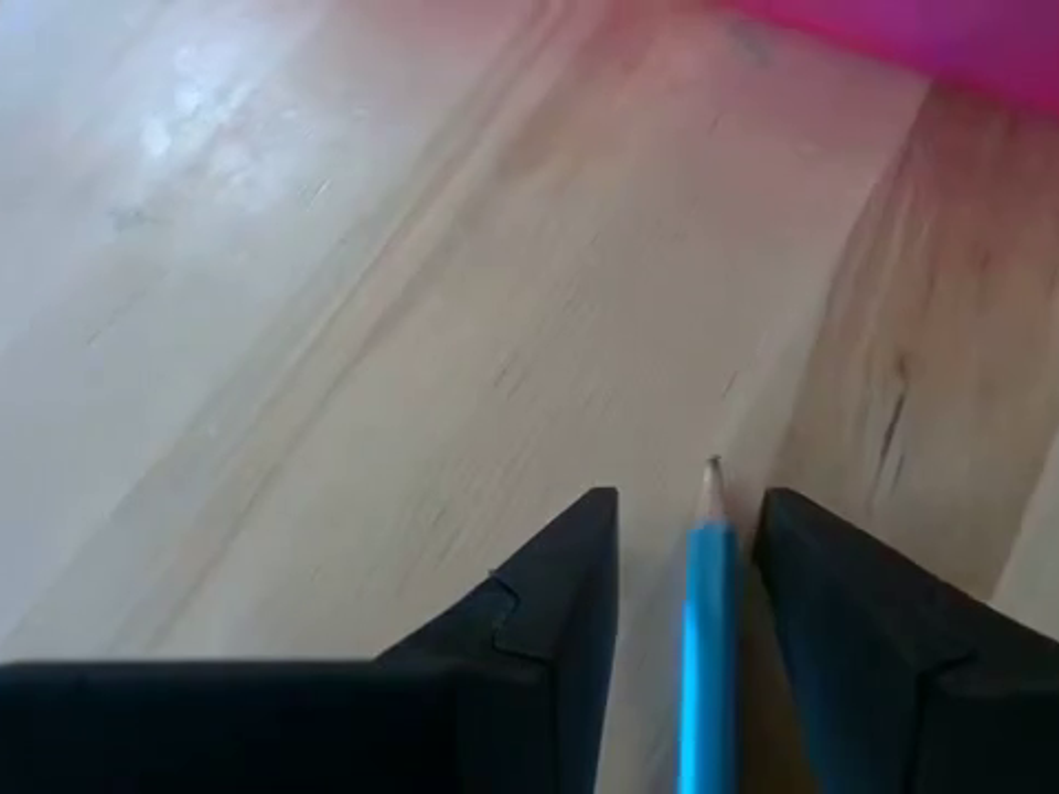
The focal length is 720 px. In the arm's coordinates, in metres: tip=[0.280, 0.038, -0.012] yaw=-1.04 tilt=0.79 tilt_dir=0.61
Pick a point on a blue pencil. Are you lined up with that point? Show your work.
Blue pencil: at (704, 629)
Where the gripper would land, going straight down: (704, 527)
Offset right in the picture ≈ -0.001 m
Offset up in the picture ≈ -0.016 m
Picture right, in the arm's axes = (cos(yaw), sin(yaw)) = (cos(-1.04), sin(-1.04)) = (0.506, -0.862)
Picture up, in the arm's axes = (-sin(yaw), cos(yaw)) = (0.862, 0.506)
Move = offset right · picture right + offset up · picture up = -0.001 · (0.506, -0.862) + (-0.016) · (0.862, 0.506) = (-0.014, -0.007) m
Target = tip + move = (0.280, 0.038) + (-0.014, -0.007) = (0.266, 0.031) m
Length of the move = √((-0.014)² + (-0.007)²) = 0.016 m
Lined up (within 0.02 m)? 0.016 < 0.02, so yes
